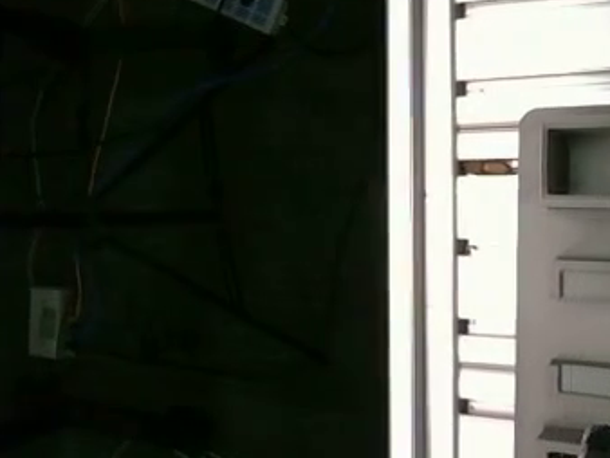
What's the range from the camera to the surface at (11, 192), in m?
1.810 m.

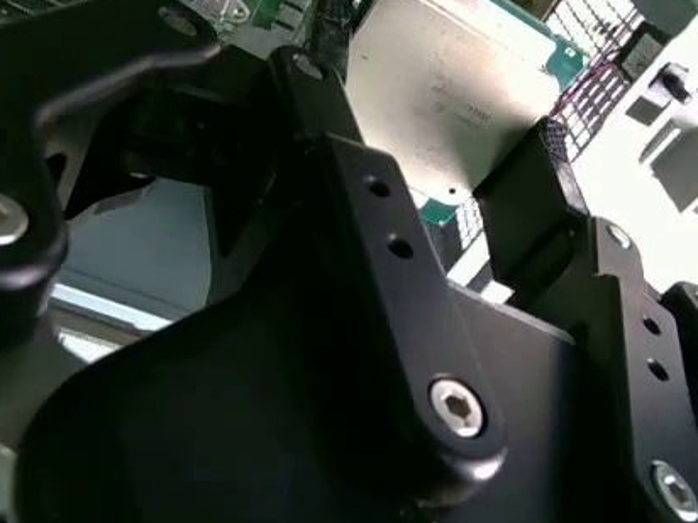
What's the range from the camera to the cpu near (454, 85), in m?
0.146 m.

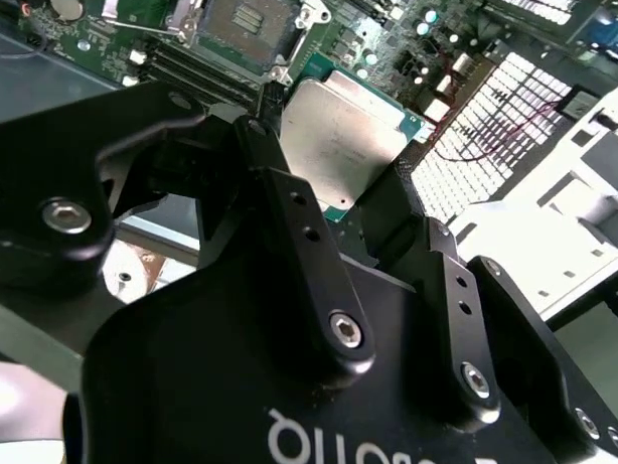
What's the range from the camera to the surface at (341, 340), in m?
0.067 m.

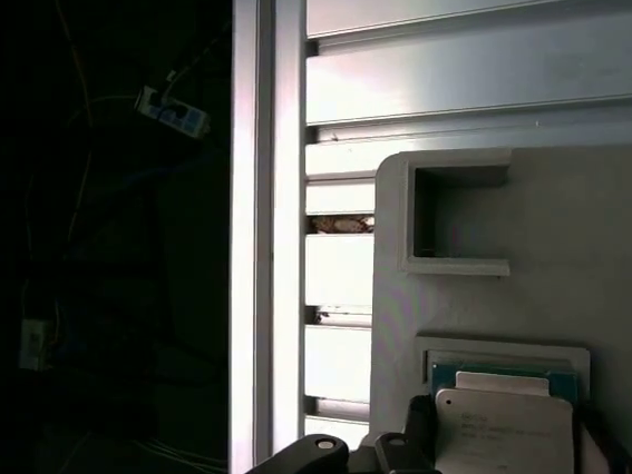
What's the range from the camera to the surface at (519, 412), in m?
0.153 m.

